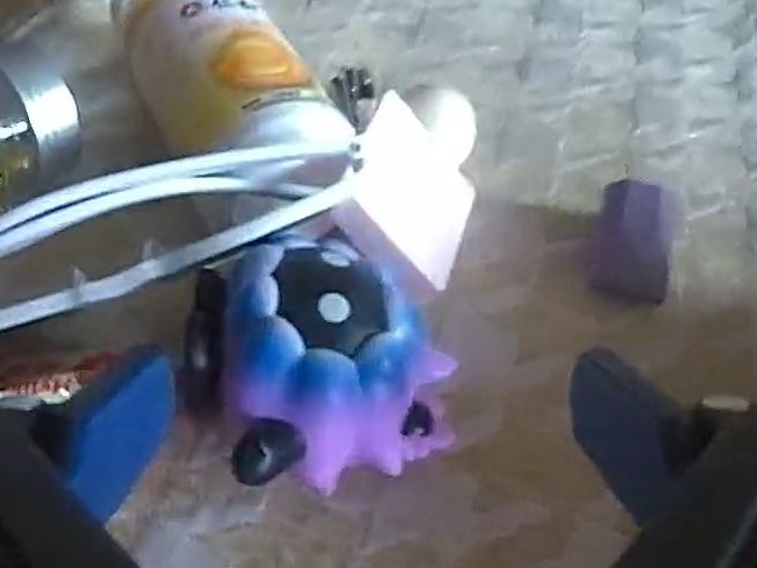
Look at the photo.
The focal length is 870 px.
Would the small purple block at (637,240) go between two walls 5.7 cm apart?

Yep.

between the purple spiky toy at (329,356) and the small purple block at (637,240) which is further from camera

The small purple block.

